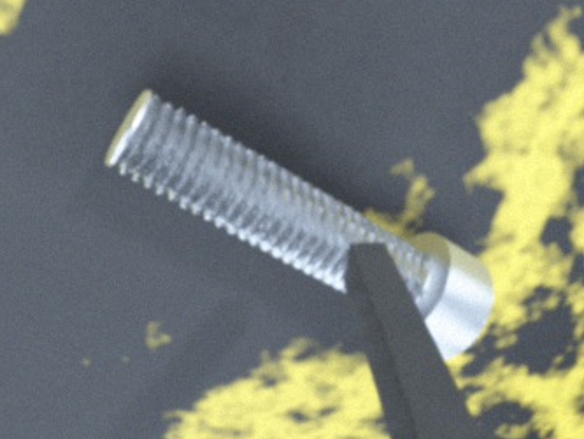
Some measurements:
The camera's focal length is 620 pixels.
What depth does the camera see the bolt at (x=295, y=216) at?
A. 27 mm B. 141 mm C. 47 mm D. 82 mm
B
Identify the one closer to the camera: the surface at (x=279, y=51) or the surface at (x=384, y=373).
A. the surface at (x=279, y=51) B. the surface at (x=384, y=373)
B
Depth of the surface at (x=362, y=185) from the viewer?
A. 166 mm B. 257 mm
A
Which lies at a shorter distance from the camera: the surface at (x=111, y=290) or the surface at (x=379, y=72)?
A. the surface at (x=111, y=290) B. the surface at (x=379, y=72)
B
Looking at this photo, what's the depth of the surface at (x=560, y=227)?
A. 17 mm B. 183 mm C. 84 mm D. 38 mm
B
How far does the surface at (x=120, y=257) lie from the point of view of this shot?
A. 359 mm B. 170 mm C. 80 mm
B
